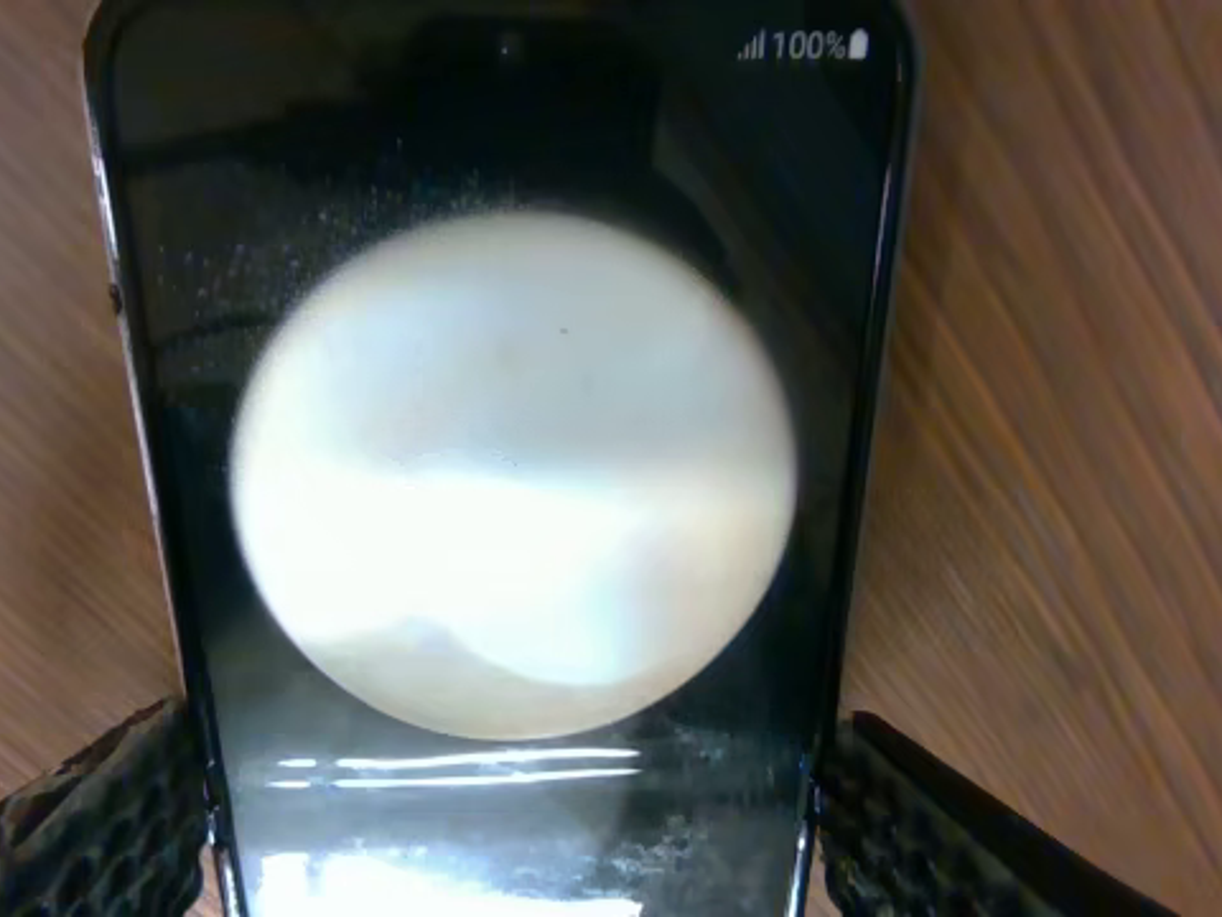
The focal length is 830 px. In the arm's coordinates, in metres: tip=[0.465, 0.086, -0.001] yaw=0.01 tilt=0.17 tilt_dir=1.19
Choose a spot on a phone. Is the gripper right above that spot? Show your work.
Phone: pixel (576, 177)
Spot straight below the gripper: (522, 753)
Offset right in the image ≈ 0.004 m
Offset up in the image ≈ 0.062 m
Image right, in the arm's axes = (cos(yaw), sin(yaw)) = (cos(0.01), sin(0.01)) = (1.000, 0.010)
Image up, in the arm's axes = (-sin(yaw), cos(yaw)) = (-0.010, 1.000)
Move = offset right · image right + offset up · image up = 0.004 · (1.000, 0.010) + 0.062 · (-0.010, 1.000) = (0.003, 0.062) m
New position = tip + move = (0.465, 0.086) + (0.003, 0.062) = (0.468, 0.148) m
Distance to move = √(0.003² + 0.062²) = 0.062 m
Lined up (within 0.02 m)? 0.062 ≥ 0.02, so no
